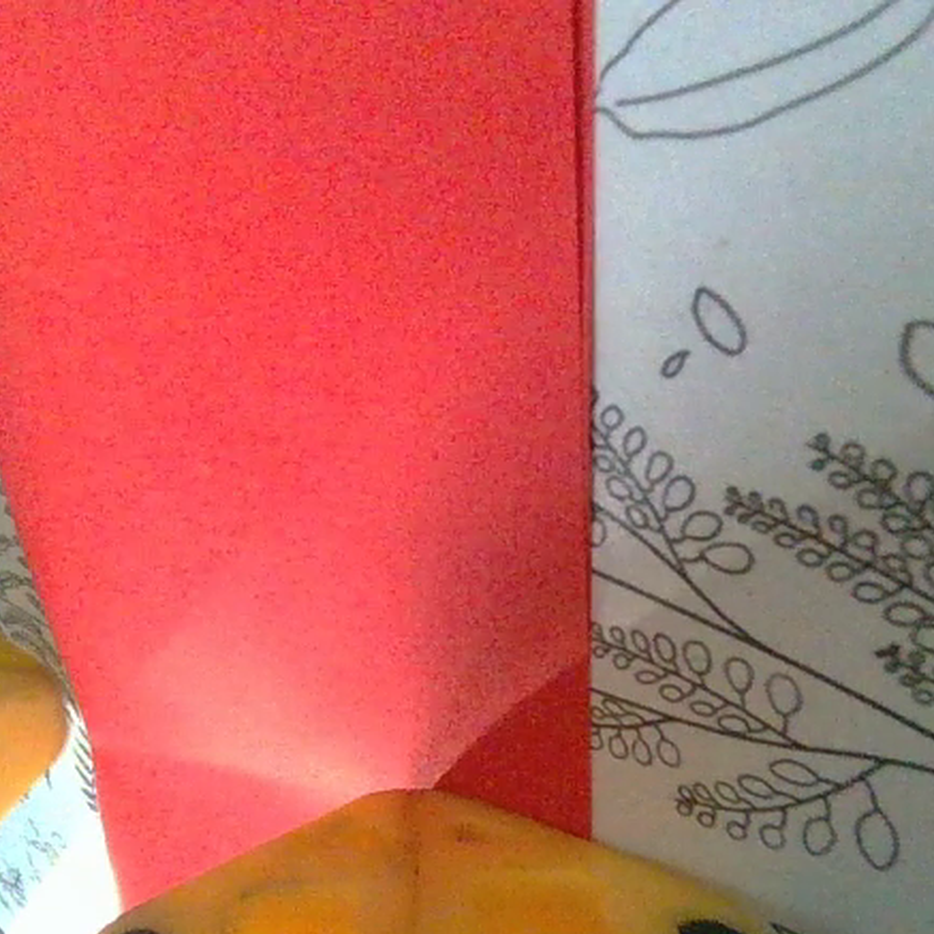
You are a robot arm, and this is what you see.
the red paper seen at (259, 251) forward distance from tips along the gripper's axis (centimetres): 1.0
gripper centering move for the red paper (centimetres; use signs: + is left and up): [1.5, 6.1]
